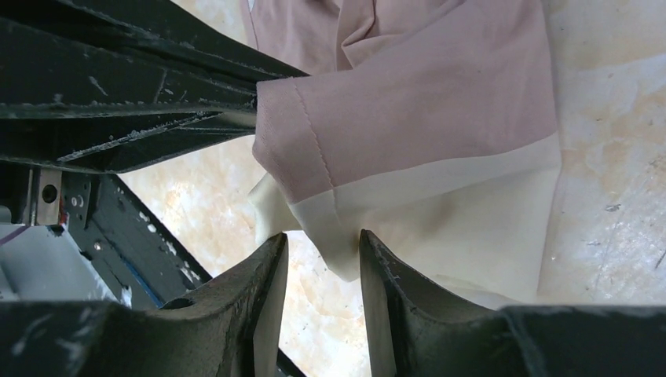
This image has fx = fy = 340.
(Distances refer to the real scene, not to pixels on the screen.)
> How far is pixel (349, 125) located from pixel (613, 191)? No need to be exact.
Pixel (349, 125) and pixel (613, 191) sit about 0.11 m from each other.
> i need the depth for pixel (613, 191)
No need to be exact.
Pixel (613, 191) lies at roughly 0.13 m from the camera.
> Which has the larger depth value, pixel (425, 225) or pixel (349, 125)?
Of the pair pixel (425, 225) and pixel (349, 125), the one farther out is pixel (425, 225).
> Compute the depth difference, pixel (605, 122) minus pixel (583, 320). No need to be exact.
The difference in camera distance, pixel (605, 122) minus pixel (583, 320), is 0.09 m.
> Distance between pixel (583, 320) and pixel (425, 225) please
No need to be exact.
A straight line from pixel (583, 320) to pixel (425, 225) would be 0.13 m long.
